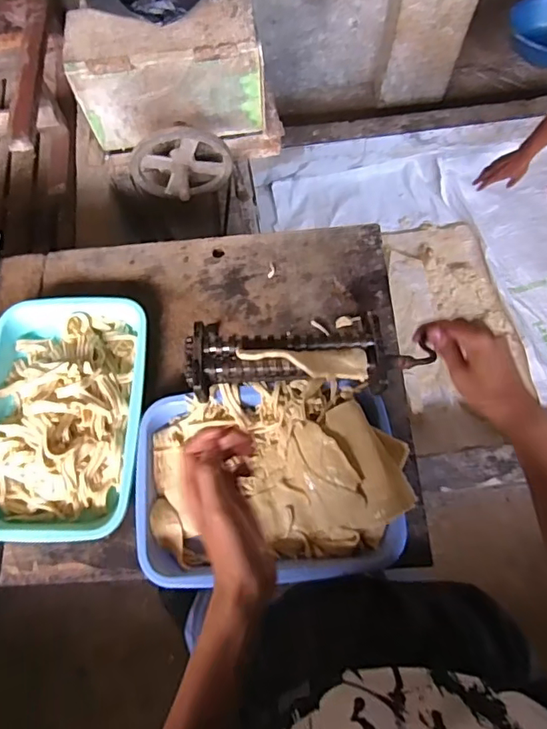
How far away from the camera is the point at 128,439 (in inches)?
26.84

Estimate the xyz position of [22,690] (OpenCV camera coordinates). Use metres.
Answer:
(-0.638, 0.808, 1.427)

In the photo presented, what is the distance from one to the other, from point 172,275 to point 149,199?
1.542 feet

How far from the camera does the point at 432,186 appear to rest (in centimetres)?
175.4

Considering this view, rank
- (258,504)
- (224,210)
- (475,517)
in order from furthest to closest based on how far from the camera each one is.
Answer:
(475,517), (224,210), (258,504)

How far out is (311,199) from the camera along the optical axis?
1.749 metres

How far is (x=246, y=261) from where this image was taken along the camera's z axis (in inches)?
30.92

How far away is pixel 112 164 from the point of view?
107.8cm

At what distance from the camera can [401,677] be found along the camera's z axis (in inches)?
17.56

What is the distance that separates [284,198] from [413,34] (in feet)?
2.202

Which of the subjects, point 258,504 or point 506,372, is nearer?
point 506,372

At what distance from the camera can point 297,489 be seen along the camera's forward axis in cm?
65.6

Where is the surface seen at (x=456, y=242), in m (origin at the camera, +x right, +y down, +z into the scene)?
(0.591, -0.408, 1.666)

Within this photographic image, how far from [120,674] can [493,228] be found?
1.677 metres

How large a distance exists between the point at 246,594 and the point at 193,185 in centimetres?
86.3

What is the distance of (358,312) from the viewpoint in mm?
736

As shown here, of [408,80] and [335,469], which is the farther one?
[408,80]

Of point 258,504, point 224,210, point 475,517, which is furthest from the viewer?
point 475,517

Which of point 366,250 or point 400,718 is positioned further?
point 366,250

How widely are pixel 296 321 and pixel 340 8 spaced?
1.421 meters

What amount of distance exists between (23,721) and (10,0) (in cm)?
183.6

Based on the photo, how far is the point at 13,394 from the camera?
73.1 cm

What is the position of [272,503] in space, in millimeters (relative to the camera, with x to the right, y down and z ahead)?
(-3, 165, 671)
